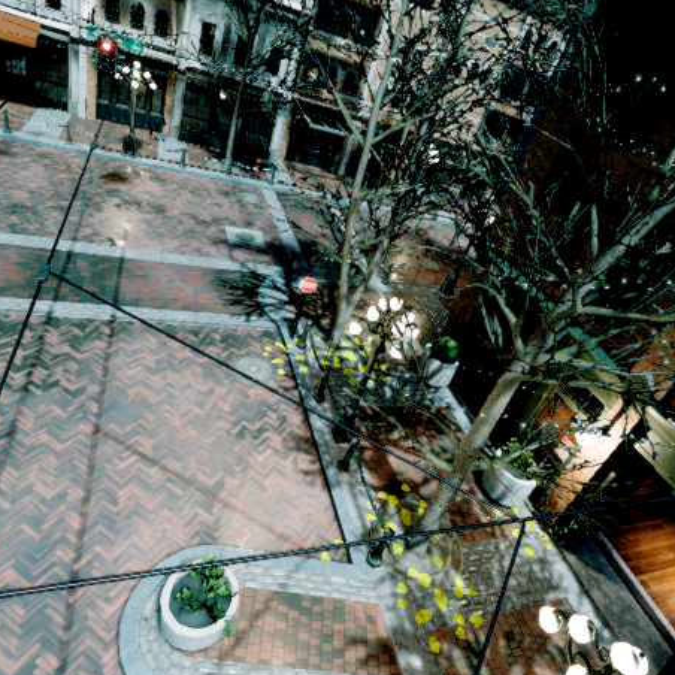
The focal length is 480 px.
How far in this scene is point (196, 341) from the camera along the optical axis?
12.2 metres

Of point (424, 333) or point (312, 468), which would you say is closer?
point (312, 468)

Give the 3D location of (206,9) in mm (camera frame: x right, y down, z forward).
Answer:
(-5885, -14874, 21212)

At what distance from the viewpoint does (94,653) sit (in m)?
6.69

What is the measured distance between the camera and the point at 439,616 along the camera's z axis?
8.13m

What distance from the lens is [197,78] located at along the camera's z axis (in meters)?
22.8

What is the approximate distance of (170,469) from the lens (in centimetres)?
915

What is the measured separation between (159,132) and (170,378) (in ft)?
59.3

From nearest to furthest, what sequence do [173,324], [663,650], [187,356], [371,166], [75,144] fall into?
1. [663,650]
2. [187,356]
3. [173,324]
4. [75,144]
5. [371,166]

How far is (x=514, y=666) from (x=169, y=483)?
256 inches

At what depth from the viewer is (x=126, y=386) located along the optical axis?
1046 cm

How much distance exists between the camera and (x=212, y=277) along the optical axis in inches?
585

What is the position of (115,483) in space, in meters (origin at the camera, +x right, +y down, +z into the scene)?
(-3.79, 2.48, 8.66)

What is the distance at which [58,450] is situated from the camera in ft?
29.1

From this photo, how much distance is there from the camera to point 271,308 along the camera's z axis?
46.9 feet

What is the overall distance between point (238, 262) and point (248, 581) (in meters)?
10.6

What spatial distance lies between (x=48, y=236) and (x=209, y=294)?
4.89m

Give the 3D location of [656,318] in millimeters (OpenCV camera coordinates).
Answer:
(3349, -202, 4807)

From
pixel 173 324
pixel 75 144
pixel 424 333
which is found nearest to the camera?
pixel 173 324

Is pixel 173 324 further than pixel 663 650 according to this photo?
Yes

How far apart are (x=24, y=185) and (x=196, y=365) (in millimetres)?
10047

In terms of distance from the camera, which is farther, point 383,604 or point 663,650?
point 663,650

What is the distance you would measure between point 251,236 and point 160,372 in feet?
27.2
